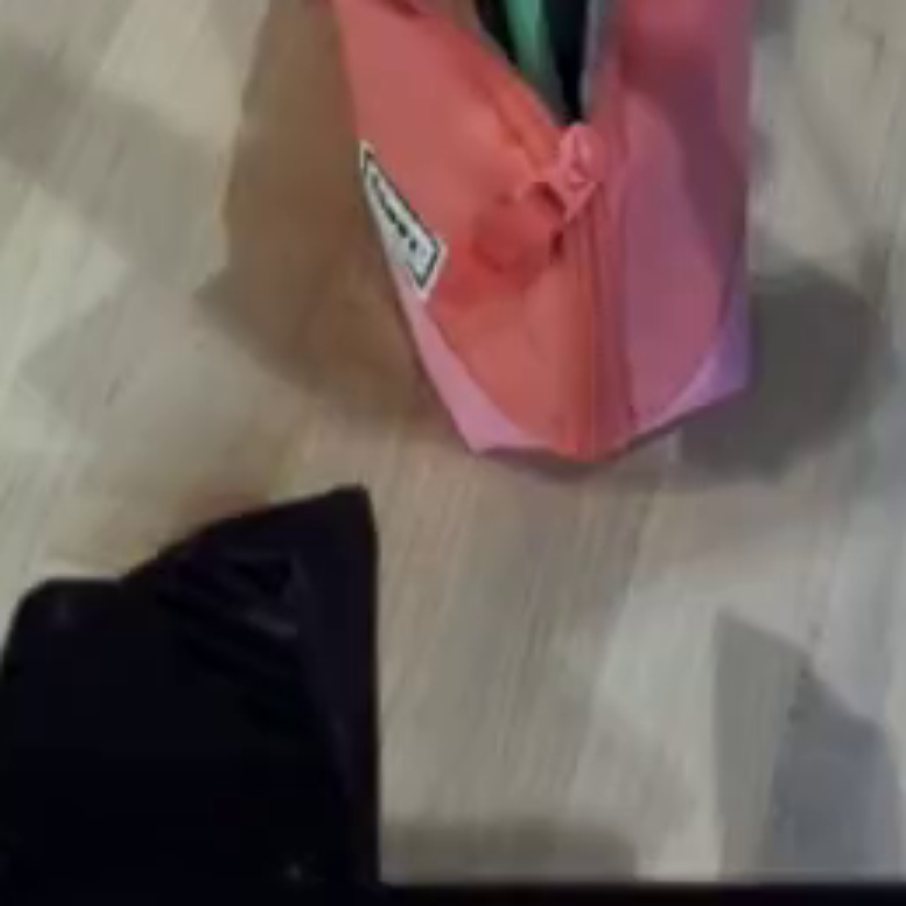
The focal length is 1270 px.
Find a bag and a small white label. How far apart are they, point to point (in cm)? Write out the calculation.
Bag: at (564, 222), depth ≈ 25.6 cm
Small white label: at (418, 246), depth ≈ 30.4 cm
Gap across the image ≈ 2.8 cm
Depth gap = 30.4 − 25.6 = 4.8 cm
Distance = √(gap across the image² + depth gap²) = √(2.8² + 4.8²) = 5.6 cm
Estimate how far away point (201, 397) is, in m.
0.326
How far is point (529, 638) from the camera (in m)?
0.310
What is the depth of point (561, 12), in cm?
33.3
